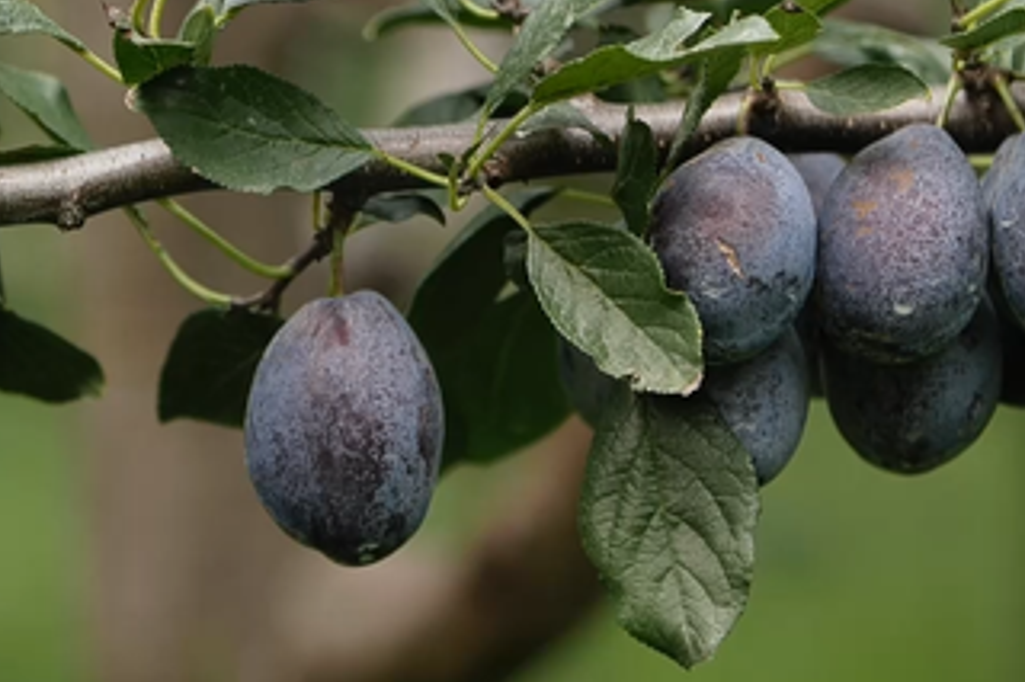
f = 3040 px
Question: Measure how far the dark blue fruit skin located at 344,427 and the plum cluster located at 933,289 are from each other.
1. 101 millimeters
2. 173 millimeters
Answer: 1.

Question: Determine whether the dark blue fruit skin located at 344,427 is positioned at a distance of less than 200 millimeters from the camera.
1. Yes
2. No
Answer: 2.

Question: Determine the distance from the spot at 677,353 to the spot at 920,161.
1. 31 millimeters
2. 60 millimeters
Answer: 2.

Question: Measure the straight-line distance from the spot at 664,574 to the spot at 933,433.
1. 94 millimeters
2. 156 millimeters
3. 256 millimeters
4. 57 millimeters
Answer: 4.

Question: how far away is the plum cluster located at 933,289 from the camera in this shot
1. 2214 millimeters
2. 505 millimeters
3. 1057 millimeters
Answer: 2.

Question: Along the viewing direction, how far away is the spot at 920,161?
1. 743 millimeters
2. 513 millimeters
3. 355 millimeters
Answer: 2.

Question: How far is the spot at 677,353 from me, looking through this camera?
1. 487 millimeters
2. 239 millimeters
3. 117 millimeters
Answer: 1.

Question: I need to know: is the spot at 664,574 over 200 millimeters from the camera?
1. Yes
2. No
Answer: 1.

